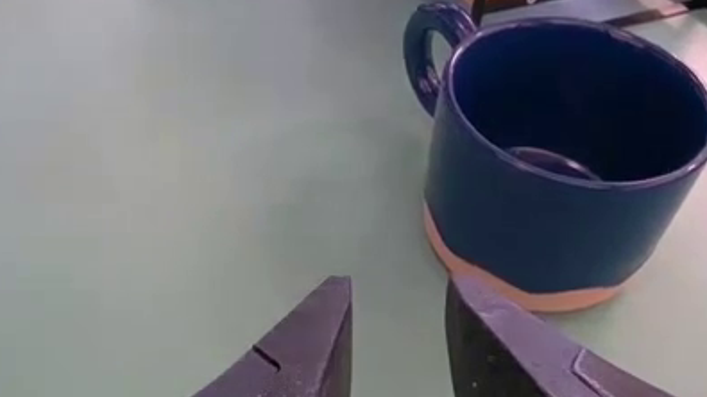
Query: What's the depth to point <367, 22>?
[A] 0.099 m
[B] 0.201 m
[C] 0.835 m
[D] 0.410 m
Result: D
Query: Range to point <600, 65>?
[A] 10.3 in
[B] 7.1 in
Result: A
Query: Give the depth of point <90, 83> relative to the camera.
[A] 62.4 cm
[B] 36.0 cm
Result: B
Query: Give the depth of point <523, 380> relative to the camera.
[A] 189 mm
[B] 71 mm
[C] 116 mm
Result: B
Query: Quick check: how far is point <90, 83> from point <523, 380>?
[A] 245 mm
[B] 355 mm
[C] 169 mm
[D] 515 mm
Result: B
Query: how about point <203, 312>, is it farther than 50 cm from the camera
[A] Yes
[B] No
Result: B
